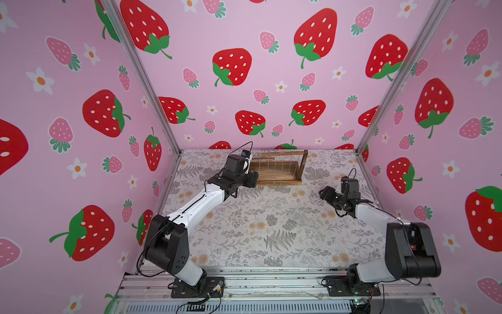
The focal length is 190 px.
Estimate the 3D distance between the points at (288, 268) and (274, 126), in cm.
75.4
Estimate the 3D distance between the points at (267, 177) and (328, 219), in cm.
39.6
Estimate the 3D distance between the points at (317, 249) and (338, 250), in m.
0.10
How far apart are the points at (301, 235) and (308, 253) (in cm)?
8.2
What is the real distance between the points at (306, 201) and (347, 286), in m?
0.40
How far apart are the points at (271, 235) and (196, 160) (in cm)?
65.7
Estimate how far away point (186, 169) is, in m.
1.14
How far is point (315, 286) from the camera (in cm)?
76.7
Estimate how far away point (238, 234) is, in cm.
89.7
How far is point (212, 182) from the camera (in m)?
0.61
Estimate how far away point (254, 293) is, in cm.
74.3
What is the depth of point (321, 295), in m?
0.74
